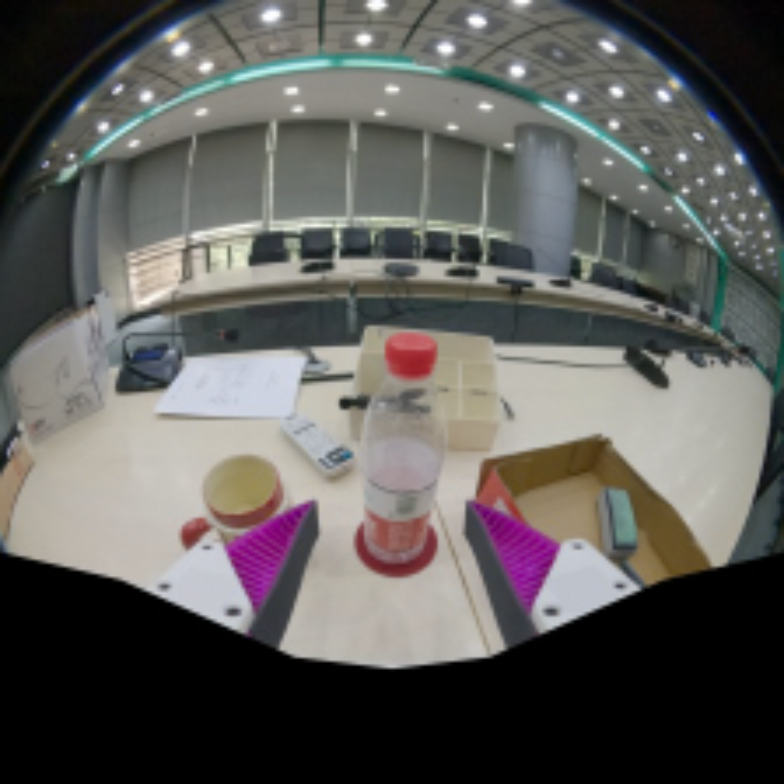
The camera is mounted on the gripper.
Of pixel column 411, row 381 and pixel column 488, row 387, pixel column 488, row 387 is lower.
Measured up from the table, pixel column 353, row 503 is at 0.0 cm.
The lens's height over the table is 30.0 cm.
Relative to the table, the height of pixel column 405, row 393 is 20.2 cm.
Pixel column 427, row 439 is 17.3 cm above the table.
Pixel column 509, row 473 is 4.6 cm above the table.
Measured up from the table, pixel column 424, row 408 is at 19.2 cm.
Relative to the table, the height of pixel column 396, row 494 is 12.7 cm.
